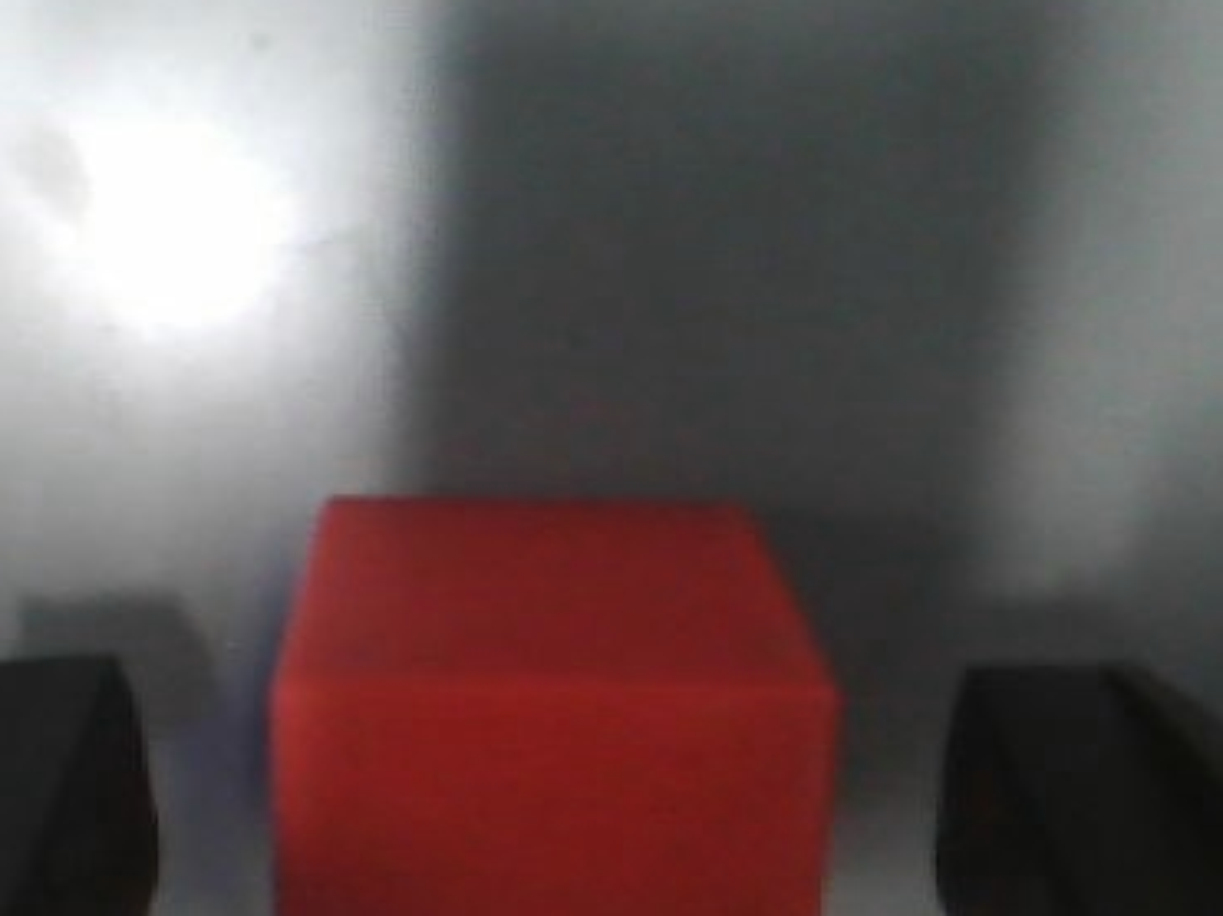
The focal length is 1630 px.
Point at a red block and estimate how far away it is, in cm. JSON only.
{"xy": [558, 713], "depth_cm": 10.2}
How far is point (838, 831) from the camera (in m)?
0.15
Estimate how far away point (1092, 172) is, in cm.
13.3
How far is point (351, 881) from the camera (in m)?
0.10
